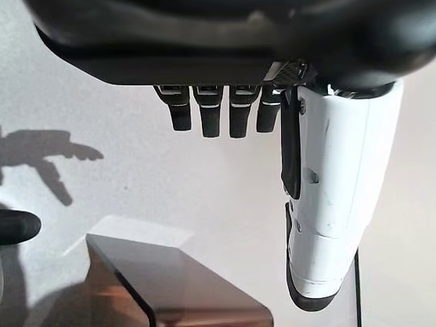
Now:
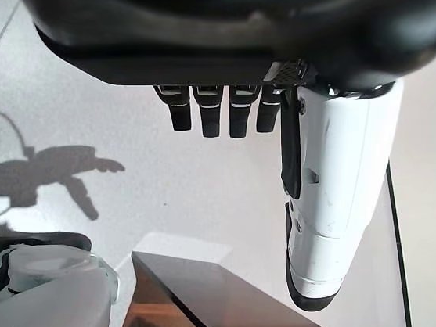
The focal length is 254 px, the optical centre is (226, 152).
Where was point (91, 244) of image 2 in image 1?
[40, 224]
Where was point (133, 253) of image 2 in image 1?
[88, 235]
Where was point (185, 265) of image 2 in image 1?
[142, 249]
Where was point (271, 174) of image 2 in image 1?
[239, 163]
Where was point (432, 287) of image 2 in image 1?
[381, 277]
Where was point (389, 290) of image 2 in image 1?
[343, 279]
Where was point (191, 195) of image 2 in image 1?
[154, 180]
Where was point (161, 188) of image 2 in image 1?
[123, 171]
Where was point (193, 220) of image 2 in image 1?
[155, 205]
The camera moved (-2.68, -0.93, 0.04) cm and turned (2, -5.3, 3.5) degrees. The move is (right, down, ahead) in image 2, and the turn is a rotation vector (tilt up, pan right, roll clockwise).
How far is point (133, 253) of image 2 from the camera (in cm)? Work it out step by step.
Same point in image 1: (88, 235)
Lens distortion: small
Corrected for the turn = (88, 235) rotated by (-2, 5.3, -3.5) degrees = (121, 248)
Parallax in x = 121 - 133 = -12 px
Pixels from centre = 121 - 226 = -105 px
Depth = (focal length * move right - pixels from centre * move ahead) / parallax = (254 * (-2.68) - (-105) * 0.04) / (-12) = (-680.72 - (-4.2)) / (-12) = -676.52 / (-12) = 56.4 cm
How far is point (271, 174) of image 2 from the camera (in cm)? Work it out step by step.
Same point in image 1: (239, 163)
Lens distortion: small
Corrected for the turn = (239, 163) rotated by (-2, 5.3, -3.5) degrees = (264, 170)
Parallax in x = 264 - 271 = -7 px, too small to triangulate
Depth by eye ~ 94.9 cm
